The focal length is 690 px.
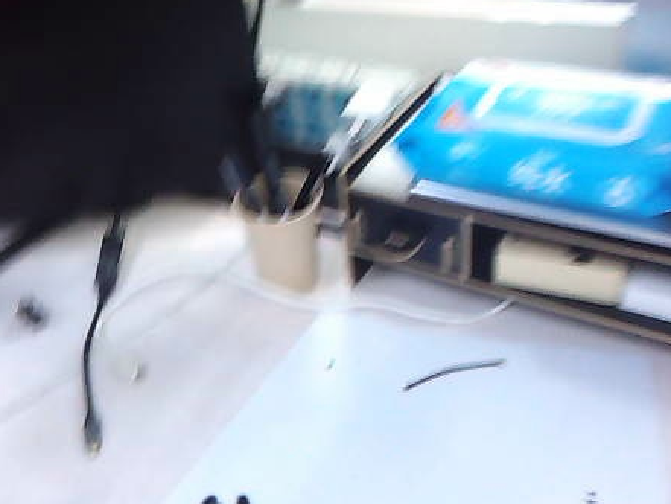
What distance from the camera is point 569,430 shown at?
1.611ft

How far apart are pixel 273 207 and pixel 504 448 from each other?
269 millimetres

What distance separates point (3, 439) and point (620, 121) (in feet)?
1.678

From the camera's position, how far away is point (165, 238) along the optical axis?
28.41 inches

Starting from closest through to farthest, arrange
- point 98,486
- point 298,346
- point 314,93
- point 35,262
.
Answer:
1. point 98,486
2. point 298,346
3. point 35,262
4. point 314,93

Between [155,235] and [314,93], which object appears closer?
[155,235]

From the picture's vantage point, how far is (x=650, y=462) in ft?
1.531

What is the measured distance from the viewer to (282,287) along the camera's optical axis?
61.8 centimetres

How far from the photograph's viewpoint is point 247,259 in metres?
0.677

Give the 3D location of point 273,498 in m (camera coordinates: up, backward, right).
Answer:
(-0.165, -0.466, -0.042)

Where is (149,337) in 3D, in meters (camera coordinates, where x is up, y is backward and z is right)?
(-0.075, -0.601, -0.163)

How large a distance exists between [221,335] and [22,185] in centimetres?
25.2

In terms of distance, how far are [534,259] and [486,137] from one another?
9.9 cm

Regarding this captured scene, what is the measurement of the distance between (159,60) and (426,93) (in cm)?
25.1

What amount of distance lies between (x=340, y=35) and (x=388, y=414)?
1.456 ft

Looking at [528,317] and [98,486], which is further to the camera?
[528,317]

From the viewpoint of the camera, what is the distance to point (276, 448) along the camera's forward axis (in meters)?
0.499

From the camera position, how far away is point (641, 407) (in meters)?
0.502

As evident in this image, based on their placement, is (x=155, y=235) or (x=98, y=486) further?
(x=155, y=235)

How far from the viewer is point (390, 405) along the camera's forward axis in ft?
1.709

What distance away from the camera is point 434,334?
57.5cm

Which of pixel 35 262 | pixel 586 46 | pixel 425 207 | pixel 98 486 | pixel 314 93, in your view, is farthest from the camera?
pixel 314 93

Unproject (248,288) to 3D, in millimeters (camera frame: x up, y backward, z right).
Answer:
(-34, -643, -81)
